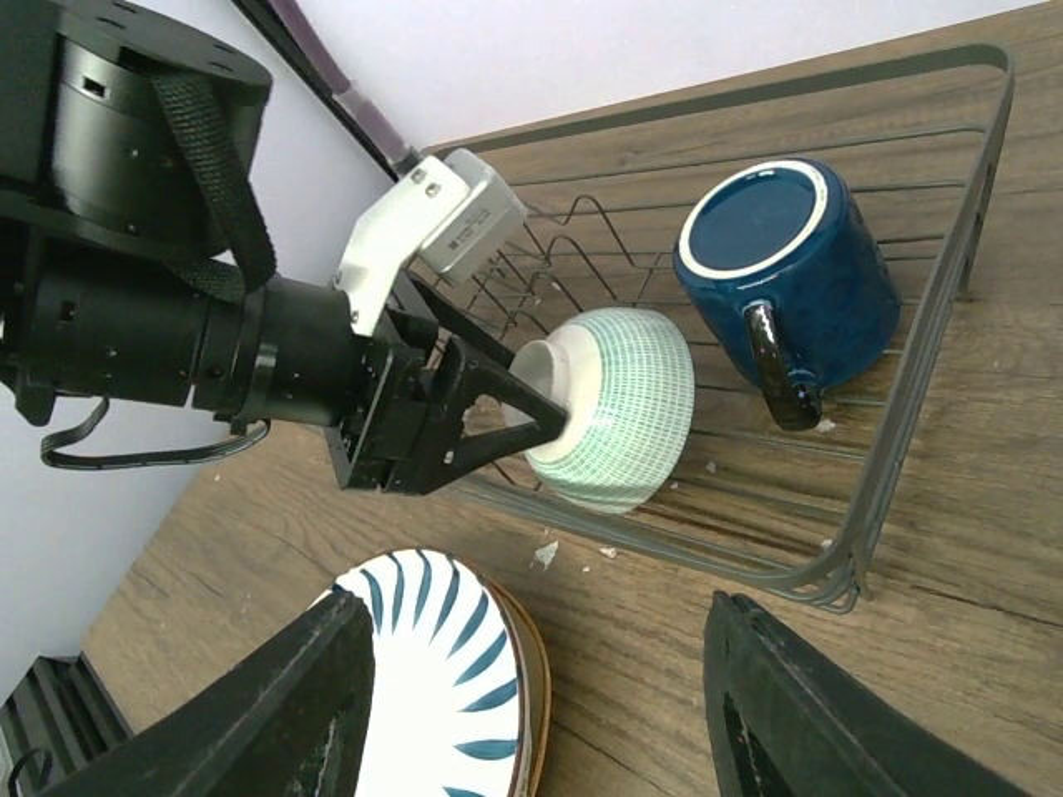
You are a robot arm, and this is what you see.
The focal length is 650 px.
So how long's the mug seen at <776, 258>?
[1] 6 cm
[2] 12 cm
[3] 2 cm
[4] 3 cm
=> 2
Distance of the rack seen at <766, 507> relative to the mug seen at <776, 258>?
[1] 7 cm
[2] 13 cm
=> 2
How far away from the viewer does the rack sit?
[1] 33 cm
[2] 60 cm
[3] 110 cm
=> 1
